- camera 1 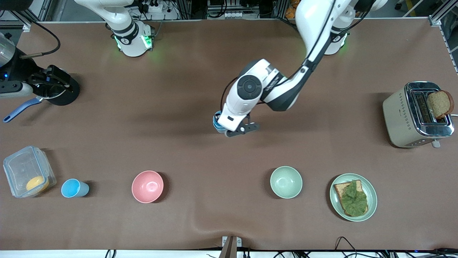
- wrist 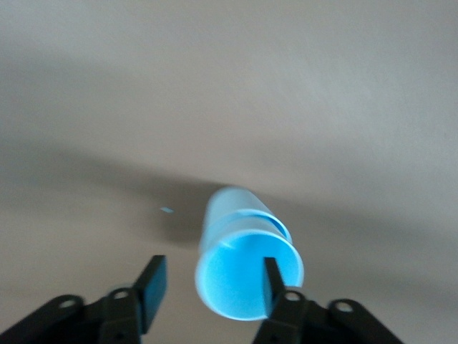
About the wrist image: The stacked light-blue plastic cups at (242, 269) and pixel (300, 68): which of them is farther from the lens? Pixel (300, 68).
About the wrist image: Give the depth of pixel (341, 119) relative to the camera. 0.28 m.
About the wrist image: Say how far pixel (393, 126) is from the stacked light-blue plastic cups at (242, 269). 0.22 m.
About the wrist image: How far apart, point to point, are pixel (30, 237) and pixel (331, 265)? 0.34 m.
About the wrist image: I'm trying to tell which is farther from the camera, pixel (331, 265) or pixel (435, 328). Pixel (435, 328).
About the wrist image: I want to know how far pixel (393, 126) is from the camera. 0.29 m.
